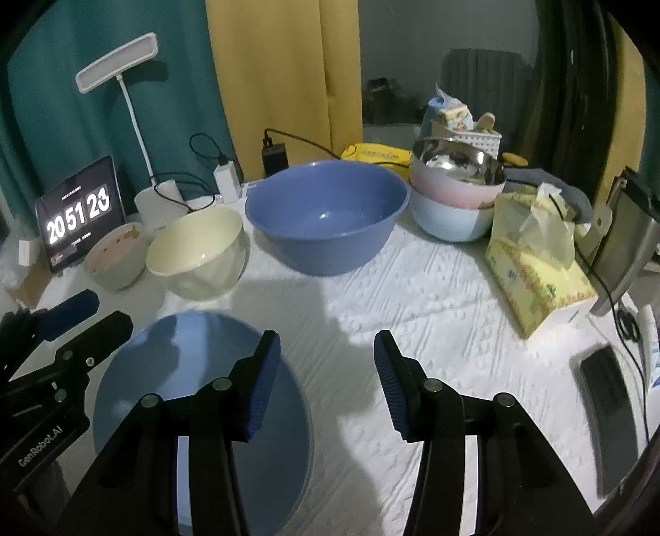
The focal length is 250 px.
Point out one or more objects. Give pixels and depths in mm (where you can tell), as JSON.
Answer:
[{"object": "tissue box", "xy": [536, 255], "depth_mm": 180}, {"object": "dark remote", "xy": [606, 391]}, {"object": "white tablecloth", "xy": [433, 296], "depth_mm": 238}]

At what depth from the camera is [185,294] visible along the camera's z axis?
237mm

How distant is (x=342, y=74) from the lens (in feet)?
0.993

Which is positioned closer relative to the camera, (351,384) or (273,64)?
(351,384)

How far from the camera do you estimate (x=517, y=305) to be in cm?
19.5

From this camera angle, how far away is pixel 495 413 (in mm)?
56

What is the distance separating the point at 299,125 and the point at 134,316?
0.374 m

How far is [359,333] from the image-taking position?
22.0 cm

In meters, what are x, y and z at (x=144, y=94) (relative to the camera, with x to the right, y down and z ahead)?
(-0.309, -0.297, 0.270)

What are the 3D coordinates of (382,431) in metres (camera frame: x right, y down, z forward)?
(0.040, 0.117, 0.154)

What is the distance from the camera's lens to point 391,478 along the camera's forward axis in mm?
125

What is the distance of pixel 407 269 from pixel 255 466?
0.784 feet

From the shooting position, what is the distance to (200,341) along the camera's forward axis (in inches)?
7.92

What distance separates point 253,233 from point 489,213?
30.2 cm

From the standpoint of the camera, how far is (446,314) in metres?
0.220

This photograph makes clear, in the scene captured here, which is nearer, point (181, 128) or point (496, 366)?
point (496, 366)

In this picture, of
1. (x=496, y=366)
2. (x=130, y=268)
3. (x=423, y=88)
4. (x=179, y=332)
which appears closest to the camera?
(x=496, y=366)

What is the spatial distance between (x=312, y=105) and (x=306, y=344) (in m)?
0.347
